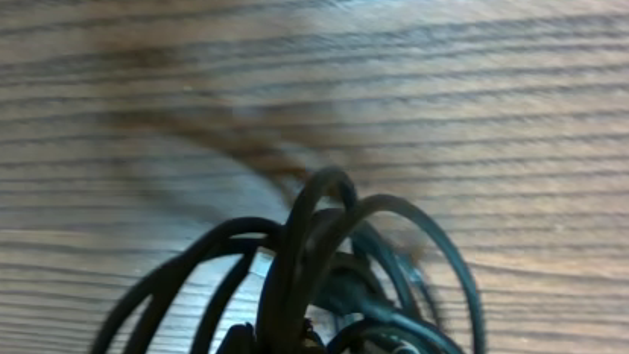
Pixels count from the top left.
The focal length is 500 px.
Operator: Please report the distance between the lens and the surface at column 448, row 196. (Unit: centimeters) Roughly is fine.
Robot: I'd estimate 17 cm.
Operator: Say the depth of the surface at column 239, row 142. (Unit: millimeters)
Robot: Its depth is about 155 mm.
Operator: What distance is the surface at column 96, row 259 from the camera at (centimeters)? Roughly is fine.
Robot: Depth: 17 cm.
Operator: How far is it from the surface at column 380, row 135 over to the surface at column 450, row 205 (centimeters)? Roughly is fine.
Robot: Estimated: 4 cm.
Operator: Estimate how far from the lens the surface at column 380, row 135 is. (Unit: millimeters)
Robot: The camera is 160 mm from the surface at column 380, row 135.
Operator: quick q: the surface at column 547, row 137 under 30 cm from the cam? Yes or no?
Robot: yes
